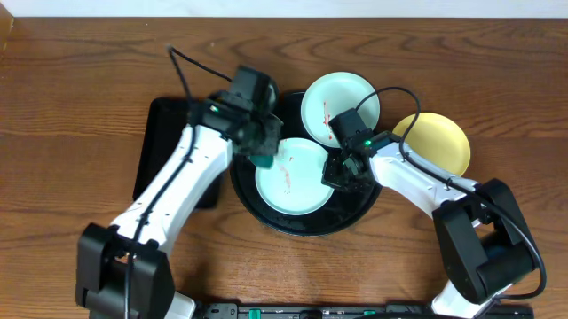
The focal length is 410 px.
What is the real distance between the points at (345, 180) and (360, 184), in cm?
4.5
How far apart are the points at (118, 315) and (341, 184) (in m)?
0.496
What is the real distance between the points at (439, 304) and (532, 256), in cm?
22.3
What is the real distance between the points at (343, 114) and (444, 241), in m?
0.316
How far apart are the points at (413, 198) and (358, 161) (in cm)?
12.2
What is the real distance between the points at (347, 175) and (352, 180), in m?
0.013
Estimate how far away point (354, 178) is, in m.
0.783
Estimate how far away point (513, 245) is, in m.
0.467
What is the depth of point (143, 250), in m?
0.416
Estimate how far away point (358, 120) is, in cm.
72.8
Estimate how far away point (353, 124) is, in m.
0.726
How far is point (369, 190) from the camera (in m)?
0.833
